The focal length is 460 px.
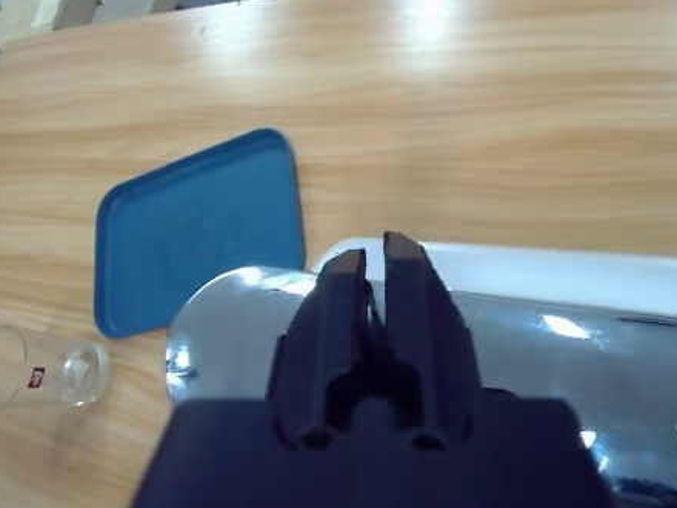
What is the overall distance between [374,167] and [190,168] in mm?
189

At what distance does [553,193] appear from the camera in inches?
12.51

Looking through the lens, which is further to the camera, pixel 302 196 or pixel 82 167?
pixel 82 167

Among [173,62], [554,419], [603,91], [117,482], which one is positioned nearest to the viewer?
[554,419]

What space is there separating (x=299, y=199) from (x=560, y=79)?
223 mm

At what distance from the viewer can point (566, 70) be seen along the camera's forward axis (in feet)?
1.110

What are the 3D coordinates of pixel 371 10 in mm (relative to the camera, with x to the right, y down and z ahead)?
(30, -214, 425)

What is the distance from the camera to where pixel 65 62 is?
58.7 centimetres

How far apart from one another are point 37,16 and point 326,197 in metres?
1.315

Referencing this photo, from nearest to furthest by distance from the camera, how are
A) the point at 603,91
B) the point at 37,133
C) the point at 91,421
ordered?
the point at 603,91, the point at 91,421, the point at 37,133

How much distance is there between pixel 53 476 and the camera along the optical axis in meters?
0.429

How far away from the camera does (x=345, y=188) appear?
387mm

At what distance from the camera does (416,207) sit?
1.171 feet

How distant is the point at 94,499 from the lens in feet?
1.322

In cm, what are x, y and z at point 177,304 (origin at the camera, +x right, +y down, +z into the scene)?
(-14.4, 4.6, 42.2)

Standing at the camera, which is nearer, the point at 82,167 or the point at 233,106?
the point at 233,106

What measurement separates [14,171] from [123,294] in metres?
0.250

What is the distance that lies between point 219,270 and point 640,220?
1.088 feet

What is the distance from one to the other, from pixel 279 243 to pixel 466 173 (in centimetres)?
16.4

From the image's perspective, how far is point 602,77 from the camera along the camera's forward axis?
32.6 cm

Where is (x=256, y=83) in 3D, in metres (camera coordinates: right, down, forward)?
(-0.076, -0.159, 0.456)

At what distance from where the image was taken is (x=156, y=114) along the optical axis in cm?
50.0

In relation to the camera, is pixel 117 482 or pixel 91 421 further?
pixel 91 421
